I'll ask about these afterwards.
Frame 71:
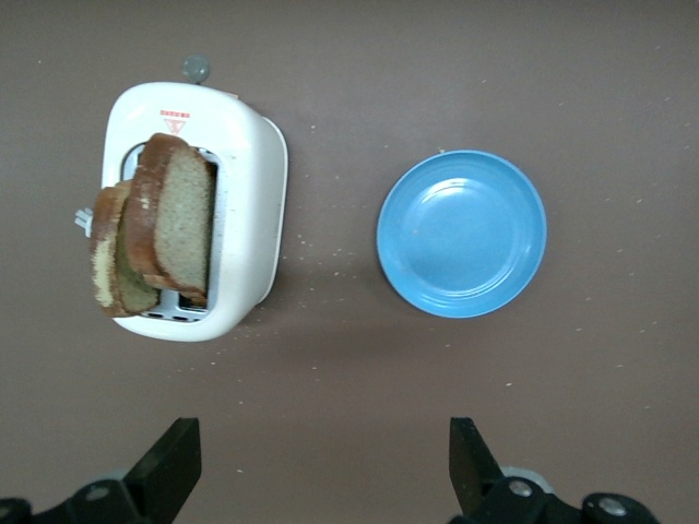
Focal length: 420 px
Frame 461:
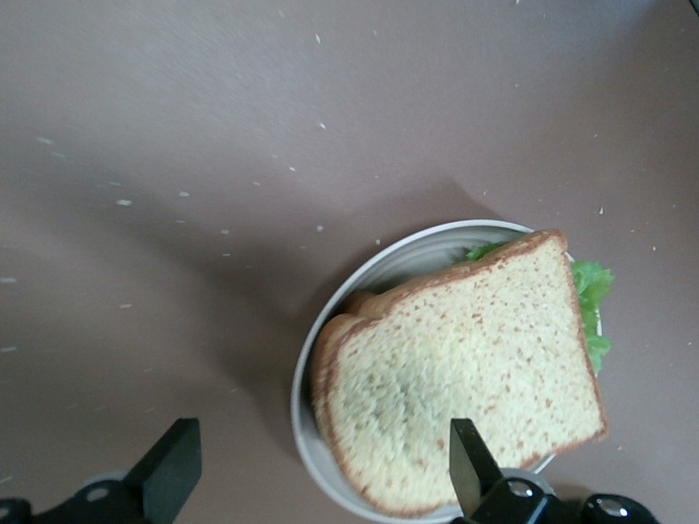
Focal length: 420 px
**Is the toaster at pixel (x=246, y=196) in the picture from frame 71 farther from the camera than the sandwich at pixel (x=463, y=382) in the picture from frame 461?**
Yes

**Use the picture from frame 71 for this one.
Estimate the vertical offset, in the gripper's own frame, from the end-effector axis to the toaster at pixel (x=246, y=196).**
10.4 centimeters up

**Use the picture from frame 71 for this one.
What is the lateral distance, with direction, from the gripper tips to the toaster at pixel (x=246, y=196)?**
8.0 centimeters to the left

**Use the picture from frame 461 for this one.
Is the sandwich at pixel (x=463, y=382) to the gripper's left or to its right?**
Right

